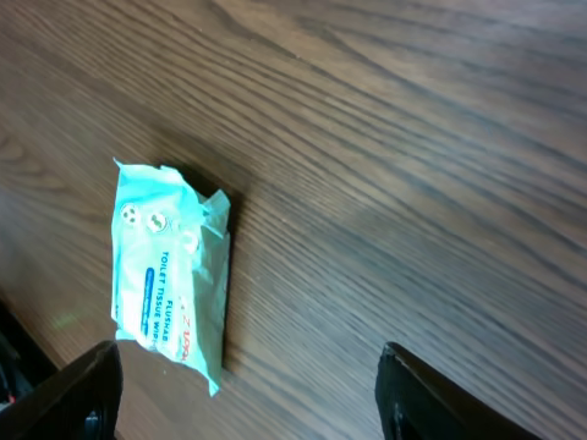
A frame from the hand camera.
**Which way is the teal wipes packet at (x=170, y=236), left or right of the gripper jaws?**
Left

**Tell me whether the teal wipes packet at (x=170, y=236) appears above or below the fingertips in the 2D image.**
Above

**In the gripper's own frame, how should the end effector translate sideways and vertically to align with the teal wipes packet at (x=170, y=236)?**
Left: 4.1 cm, down: 2.4 cm

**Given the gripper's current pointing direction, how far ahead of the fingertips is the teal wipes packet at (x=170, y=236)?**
11.3 cm

